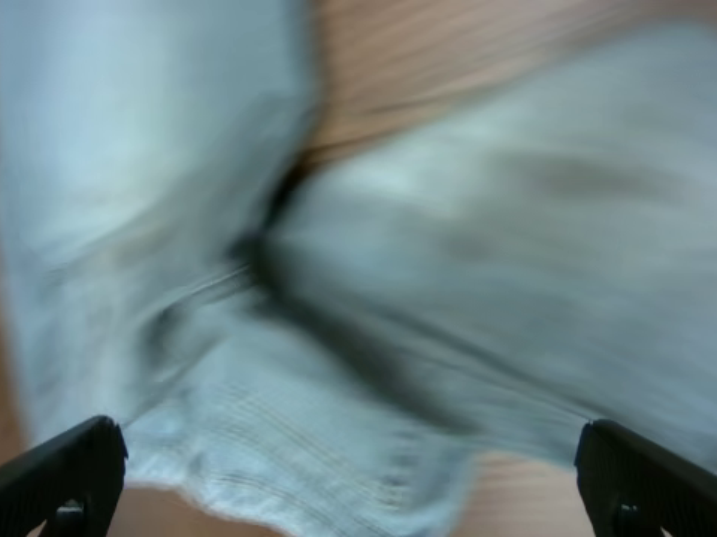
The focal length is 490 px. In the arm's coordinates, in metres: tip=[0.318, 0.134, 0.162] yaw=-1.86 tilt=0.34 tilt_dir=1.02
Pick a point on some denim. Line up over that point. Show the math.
Denim: at (565, 246)
Spot straight below the gripper: (461, 229)
Offset right in the picture ≈ 0.049 m
Offset up in the picture ≈ -0.004 m
Picture right, in the arm's axes = (cos(yaw), sin(yaw)) = (cos(-1.86), sin(-1.86)) = (-0.285, -0.958)
Picture up, in the arm's axes = (-sin(yaw), cos(yaw)) = (0.958, -0.285)
Move = offset right * picture right + offset up * picture up = 0.049 * (-0.285, -0.958) + (-0.004) * (0.958, -0.285) = (-0.018, -0.046) m
New position = tip + move = (0.318, 0.134) + (-0.018, -0.046) = (0.300, 0.088) m
Distance to move = sqrt((-0.018)^2 + (-0.046)^2) = 0.049 m
Lined up to begin with (within 0.02 m)? 0.049 >= 0.02, so no
